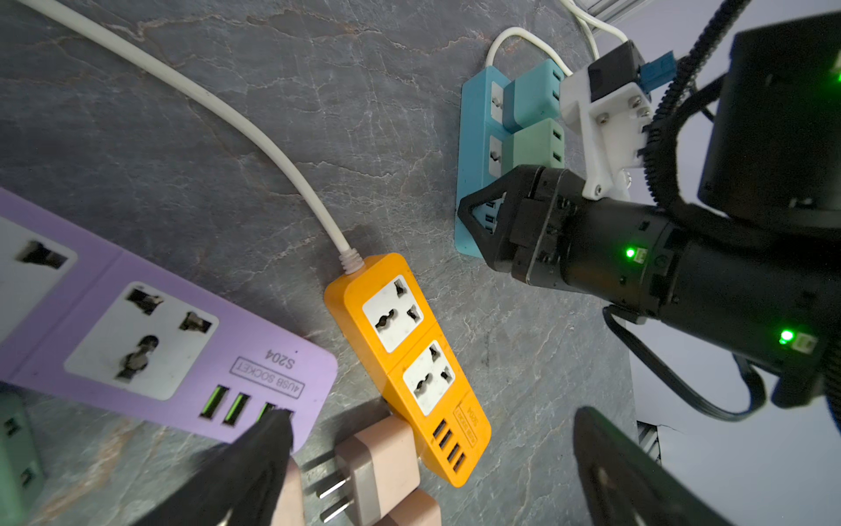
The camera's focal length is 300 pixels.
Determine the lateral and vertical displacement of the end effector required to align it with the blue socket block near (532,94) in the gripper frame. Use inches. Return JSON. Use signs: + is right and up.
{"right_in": 3.7, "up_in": 3.6}
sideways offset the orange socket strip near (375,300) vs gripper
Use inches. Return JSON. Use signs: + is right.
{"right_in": -1.1}
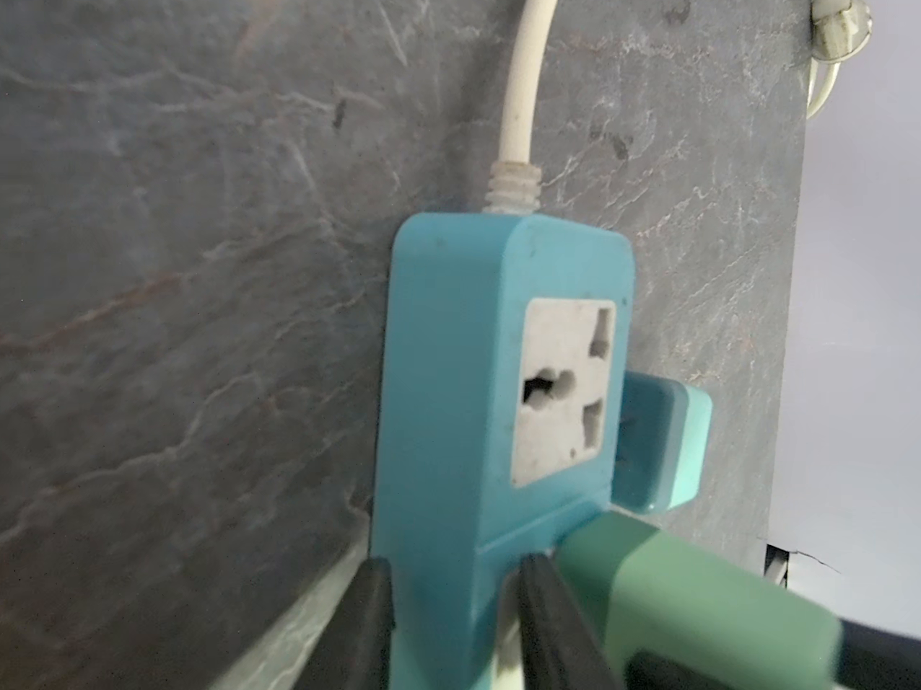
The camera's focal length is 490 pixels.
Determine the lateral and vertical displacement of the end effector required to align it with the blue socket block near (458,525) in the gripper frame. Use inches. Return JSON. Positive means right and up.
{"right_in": 0.1, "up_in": 0.6}
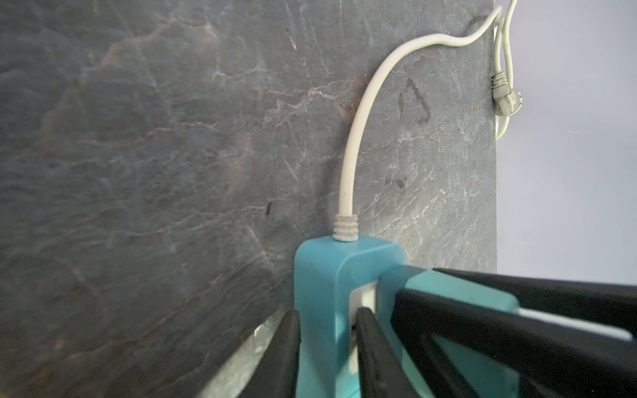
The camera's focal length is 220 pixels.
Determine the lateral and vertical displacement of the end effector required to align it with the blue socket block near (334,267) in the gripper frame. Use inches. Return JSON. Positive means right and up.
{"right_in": 0.2, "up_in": 0.9}
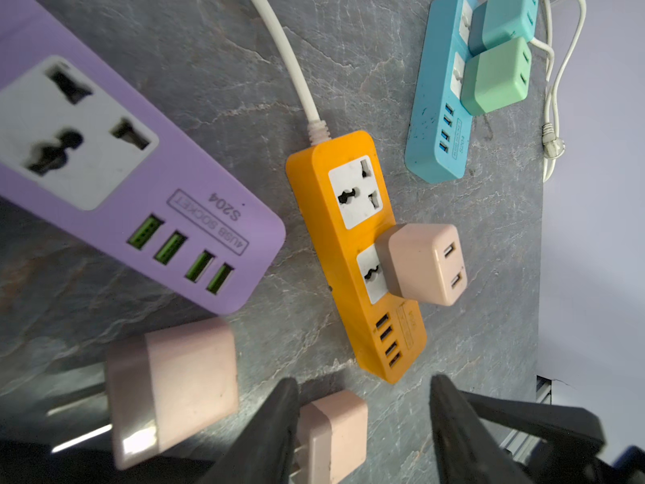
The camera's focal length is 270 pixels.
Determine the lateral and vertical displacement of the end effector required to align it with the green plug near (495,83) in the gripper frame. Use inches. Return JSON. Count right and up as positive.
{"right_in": 4.3, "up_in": 3.7}
